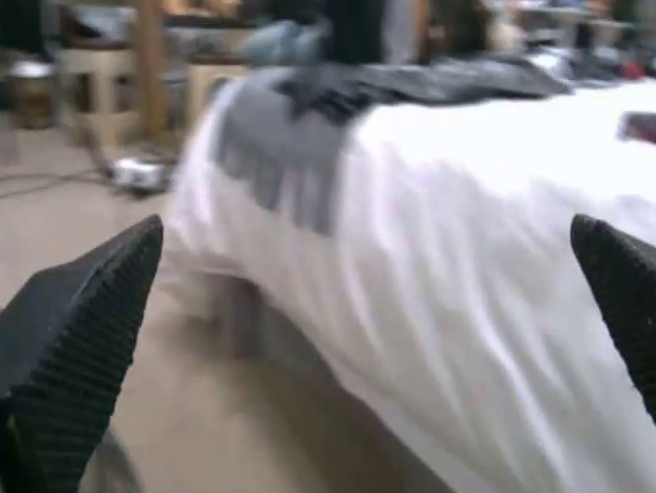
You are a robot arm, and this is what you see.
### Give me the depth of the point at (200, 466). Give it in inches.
35.5 in

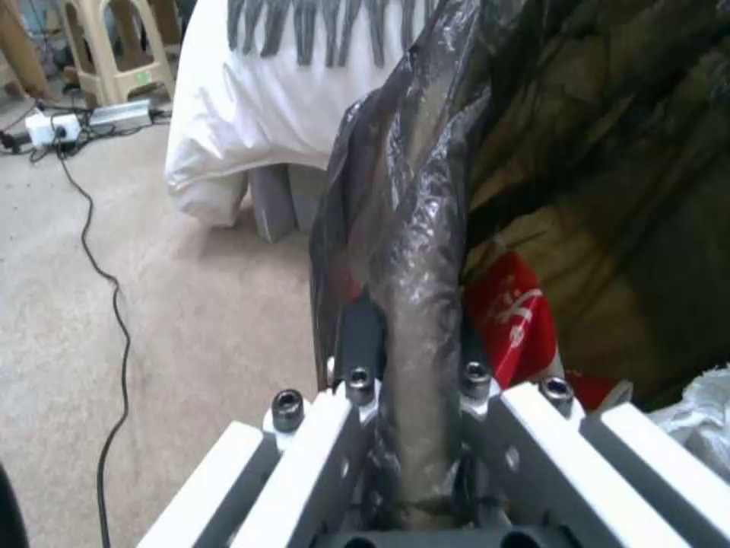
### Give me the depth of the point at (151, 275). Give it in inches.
37.7 in

